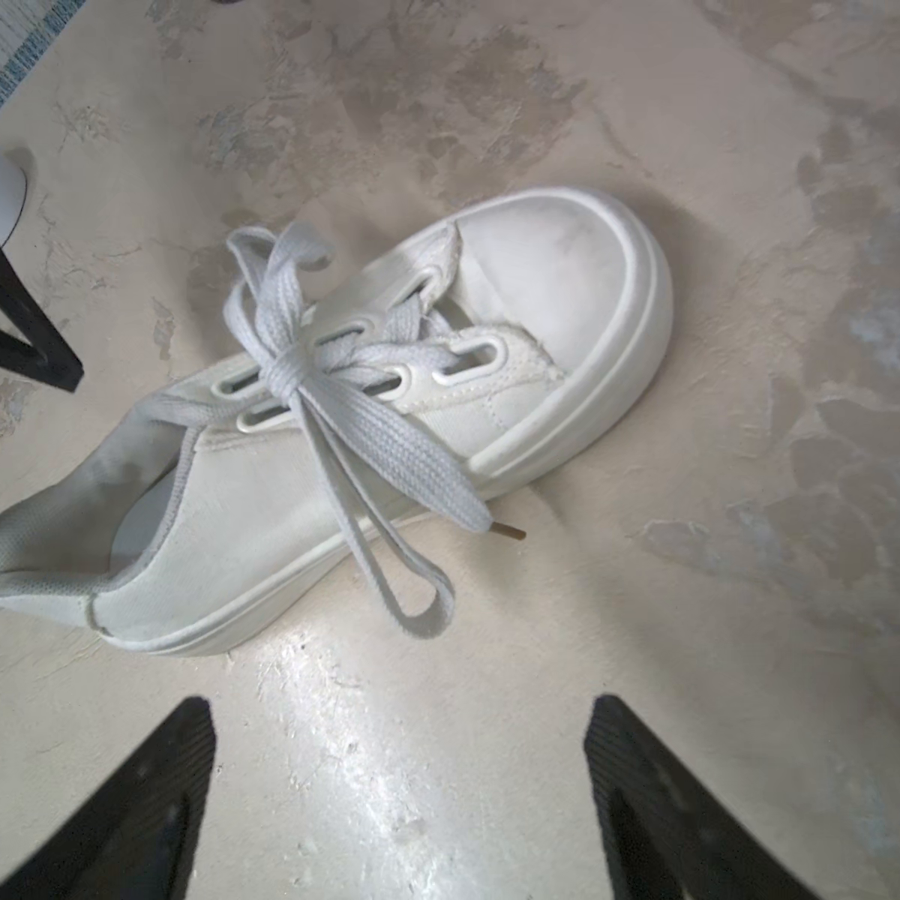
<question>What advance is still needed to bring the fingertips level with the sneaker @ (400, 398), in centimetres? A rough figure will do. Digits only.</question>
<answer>9</answer>
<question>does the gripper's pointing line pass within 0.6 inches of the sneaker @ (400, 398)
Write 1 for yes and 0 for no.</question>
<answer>0</answer>
